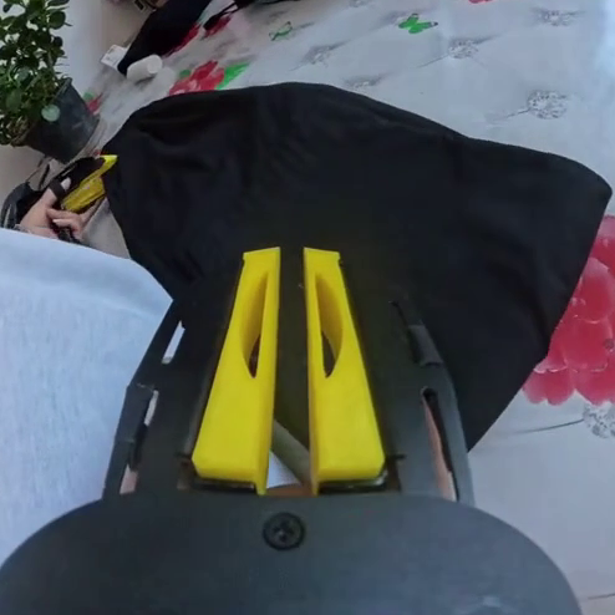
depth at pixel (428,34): 358 mm
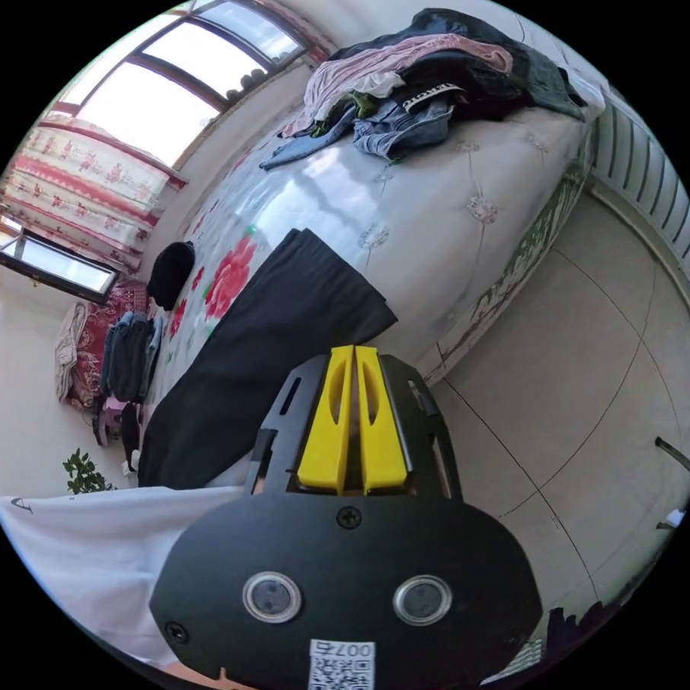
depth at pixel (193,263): 782 mm
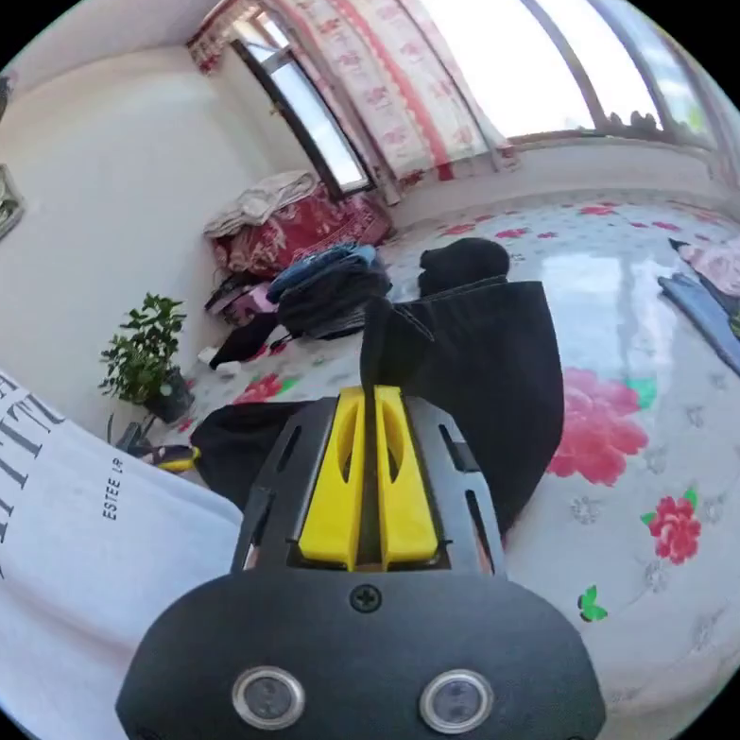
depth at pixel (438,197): 1879 mm
